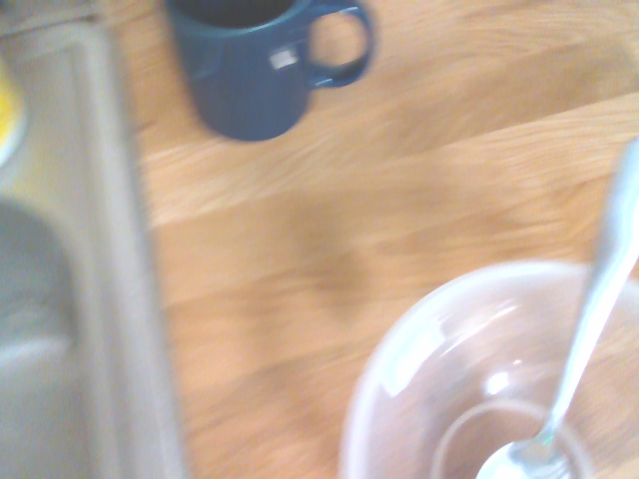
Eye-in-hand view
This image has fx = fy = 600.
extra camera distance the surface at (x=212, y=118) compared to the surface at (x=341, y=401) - 52 mm.
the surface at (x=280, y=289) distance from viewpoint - 333 mm.
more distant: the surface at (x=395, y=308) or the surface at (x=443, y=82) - The surface at (x=443, y=82).
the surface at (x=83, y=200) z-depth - 353 mm.
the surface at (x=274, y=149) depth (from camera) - 372 mm.
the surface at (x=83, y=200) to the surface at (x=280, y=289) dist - 127 mm.
